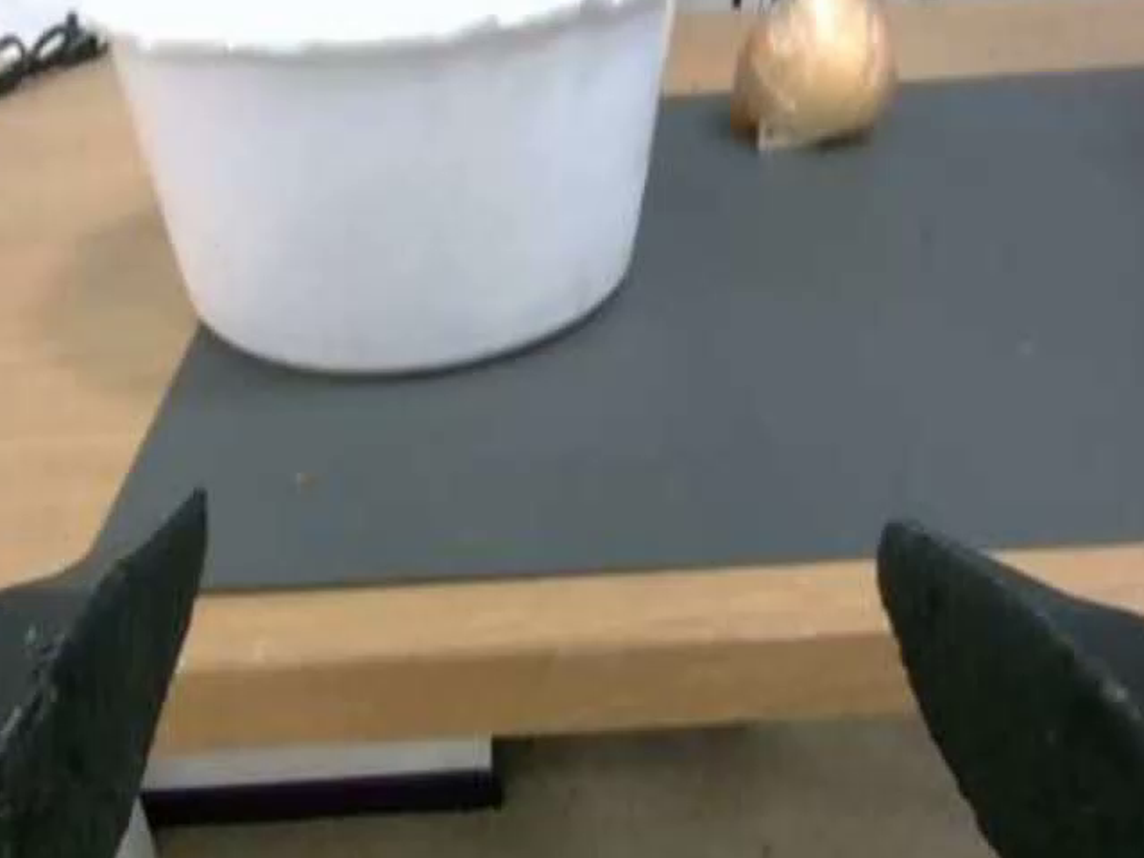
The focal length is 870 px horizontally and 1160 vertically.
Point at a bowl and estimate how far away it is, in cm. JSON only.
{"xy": [384, 133], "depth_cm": 26.4}
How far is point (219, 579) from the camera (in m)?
0.257
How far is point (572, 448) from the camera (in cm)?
28.9
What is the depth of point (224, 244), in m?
0.302
